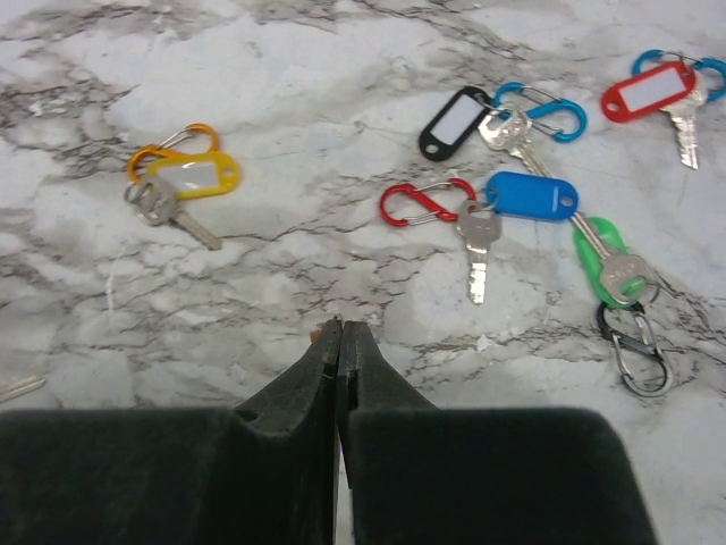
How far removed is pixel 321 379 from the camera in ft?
0.30

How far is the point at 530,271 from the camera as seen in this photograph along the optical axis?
22.9 cm

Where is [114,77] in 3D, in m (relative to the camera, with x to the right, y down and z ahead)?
(-0.145, -0.114, 0.255)

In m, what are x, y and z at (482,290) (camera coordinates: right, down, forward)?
(0.059, 0.008, 0.226)

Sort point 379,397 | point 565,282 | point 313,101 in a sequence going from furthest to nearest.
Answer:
point 313,101 > point 565,282 > point 379,397

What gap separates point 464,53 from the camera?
0.832 ft

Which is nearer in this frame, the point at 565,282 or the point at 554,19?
the point at 565,282

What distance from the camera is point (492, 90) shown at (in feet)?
0.82

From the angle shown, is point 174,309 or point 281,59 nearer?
point 174,309

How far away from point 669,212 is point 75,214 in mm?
318

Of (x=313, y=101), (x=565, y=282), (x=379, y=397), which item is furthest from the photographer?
(x=313, y=101)

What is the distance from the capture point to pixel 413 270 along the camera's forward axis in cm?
23.0

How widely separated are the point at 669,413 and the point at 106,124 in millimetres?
333

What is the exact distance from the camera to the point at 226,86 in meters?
0.25

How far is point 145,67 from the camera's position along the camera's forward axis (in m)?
0.26

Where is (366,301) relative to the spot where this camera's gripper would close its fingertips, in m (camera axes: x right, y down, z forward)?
(0.008, -0.005, 0.078)

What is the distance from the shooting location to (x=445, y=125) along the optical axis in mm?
242

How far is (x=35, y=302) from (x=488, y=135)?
0.26 m

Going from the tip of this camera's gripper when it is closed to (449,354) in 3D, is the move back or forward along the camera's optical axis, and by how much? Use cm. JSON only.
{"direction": "forward", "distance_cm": 7.3}

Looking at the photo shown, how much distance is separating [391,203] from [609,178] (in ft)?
0.39

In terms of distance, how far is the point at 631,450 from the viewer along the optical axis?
8.33 inches

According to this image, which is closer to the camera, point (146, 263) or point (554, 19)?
point (146, 263)

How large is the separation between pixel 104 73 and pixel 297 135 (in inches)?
4.76

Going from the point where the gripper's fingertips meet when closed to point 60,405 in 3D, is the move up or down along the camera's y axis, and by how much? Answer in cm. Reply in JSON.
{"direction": "down", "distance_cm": 4.7}

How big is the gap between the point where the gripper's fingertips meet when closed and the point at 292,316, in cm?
8.3

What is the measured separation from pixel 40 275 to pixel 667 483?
0.33m

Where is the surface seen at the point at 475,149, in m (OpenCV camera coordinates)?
(0.060, -0.068, 0.242)
